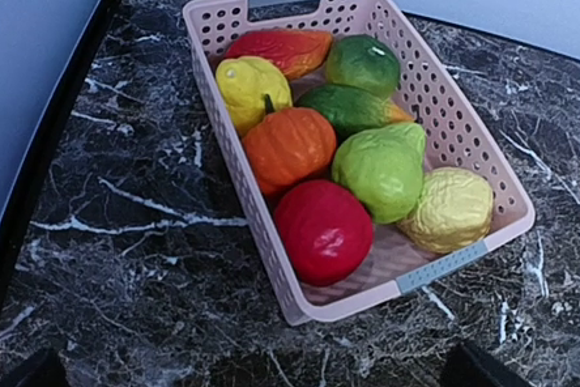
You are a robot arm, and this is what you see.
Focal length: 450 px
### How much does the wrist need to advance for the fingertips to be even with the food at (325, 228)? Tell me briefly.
That'd be 178 millimeters.

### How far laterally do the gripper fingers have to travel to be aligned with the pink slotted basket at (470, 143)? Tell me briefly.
I'd say 191 millimeters to the right.

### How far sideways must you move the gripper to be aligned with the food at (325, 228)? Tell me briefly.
49 millimeters to the right.

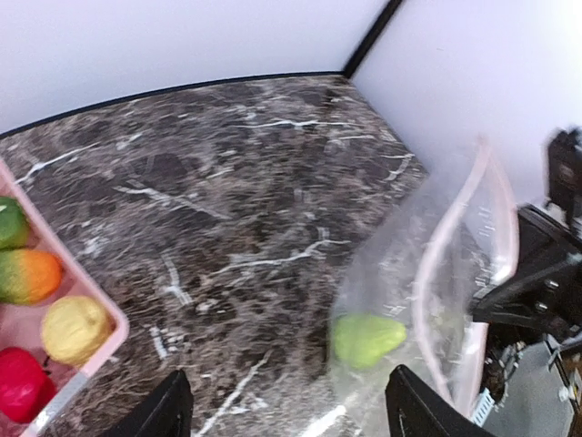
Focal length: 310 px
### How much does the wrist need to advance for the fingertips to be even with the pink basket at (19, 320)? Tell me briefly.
That'd be 122 millimeters.

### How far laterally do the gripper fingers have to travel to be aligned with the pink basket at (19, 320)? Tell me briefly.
I'd say 305 millimeters to the left.

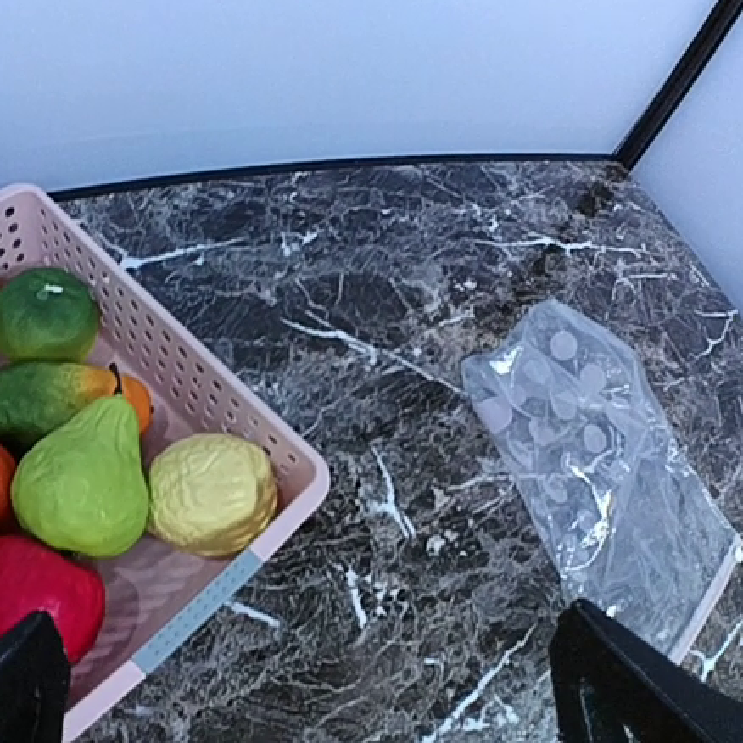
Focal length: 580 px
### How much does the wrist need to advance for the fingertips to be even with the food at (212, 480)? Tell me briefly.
That'd be 179 millimeters.

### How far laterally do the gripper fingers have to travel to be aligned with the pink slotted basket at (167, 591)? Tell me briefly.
I'd say 82 millimeters to the left.

